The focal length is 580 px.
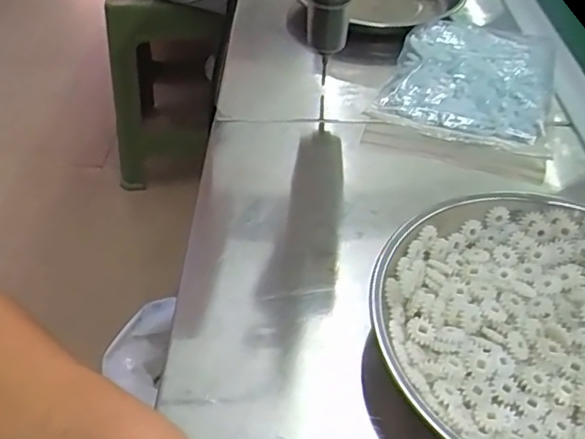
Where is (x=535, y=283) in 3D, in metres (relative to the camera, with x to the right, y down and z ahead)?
(0.142, 0.037, 0.337)

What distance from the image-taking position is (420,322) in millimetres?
315

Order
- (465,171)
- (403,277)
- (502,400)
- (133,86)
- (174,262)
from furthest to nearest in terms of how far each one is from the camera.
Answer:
(174,262) > (133,86) > (465,171) > (403,277) > (502,400)

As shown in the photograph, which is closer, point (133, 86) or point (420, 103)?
point (420, 103)

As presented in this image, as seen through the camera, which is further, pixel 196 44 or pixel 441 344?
pixel 196 44

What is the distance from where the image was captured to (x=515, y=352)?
0.31 metres

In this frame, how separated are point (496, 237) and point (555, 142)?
6.66 inches

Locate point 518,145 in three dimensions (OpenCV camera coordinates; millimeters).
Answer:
(175, -57, 446)

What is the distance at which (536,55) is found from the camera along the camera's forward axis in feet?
1.70

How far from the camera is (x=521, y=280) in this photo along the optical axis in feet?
1.12

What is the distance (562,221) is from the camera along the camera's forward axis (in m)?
0.36

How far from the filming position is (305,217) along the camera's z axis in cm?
40.0

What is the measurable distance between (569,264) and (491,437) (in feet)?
0.41

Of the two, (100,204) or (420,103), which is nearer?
(420,103)

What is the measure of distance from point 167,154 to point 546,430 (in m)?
1.15

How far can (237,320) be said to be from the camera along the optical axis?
1.857 feet

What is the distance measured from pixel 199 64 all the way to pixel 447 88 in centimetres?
102.1

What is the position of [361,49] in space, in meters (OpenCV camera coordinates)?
(0.070, -0.173, 0.589)

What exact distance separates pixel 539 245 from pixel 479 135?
0.428 ft

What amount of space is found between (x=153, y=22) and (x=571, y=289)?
39.79 inches

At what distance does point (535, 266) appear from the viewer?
0.35 metres

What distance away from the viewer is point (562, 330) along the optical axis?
0.32m

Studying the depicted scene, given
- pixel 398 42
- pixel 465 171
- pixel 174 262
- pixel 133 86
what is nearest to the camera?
pixel 465 171
